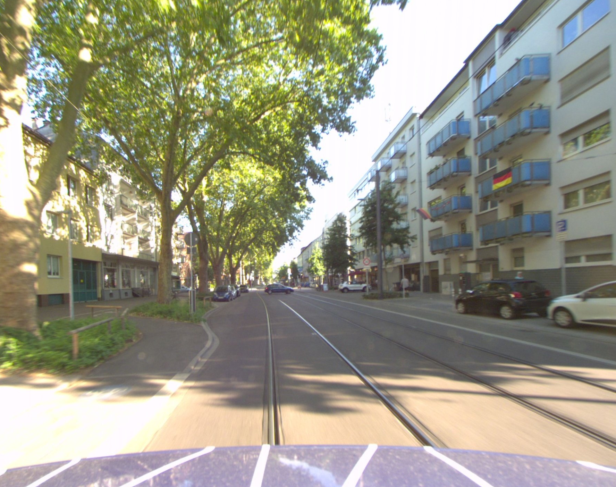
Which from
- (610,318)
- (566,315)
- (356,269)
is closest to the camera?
(610,318)

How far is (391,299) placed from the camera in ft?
87.7

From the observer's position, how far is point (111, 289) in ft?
101

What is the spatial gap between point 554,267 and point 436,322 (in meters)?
9.68

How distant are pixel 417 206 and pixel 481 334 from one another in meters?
25.2

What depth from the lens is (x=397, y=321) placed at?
525 inches

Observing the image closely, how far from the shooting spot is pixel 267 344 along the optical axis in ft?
28.0

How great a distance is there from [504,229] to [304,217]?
127 ft

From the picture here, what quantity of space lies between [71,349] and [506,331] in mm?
12787

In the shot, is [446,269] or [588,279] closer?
[588,279]

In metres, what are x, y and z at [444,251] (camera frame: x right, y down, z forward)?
(11.28, 0.90, 28.83)

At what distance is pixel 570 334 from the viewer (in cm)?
996

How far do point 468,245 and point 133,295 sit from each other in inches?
1385

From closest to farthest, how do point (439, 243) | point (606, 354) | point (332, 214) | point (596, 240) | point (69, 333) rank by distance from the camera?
point (606, 354), point (69, 333), point (596, 240), point (439, 243), point (332, 214)

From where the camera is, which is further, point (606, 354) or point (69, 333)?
point (69, 333)

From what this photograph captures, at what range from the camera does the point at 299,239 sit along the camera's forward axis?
56.4 meters

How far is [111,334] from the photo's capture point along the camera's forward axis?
792 centimetres

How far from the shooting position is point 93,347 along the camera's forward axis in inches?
246

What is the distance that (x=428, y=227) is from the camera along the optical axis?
1270 inches

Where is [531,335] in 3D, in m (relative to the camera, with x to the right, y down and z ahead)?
(6.72, 2.88, 10.34)

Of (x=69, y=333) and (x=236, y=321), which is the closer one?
(x=69, y=333)

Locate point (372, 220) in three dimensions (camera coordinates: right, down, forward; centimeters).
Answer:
(556, -191, 3006)

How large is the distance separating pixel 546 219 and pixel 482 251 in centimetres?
579
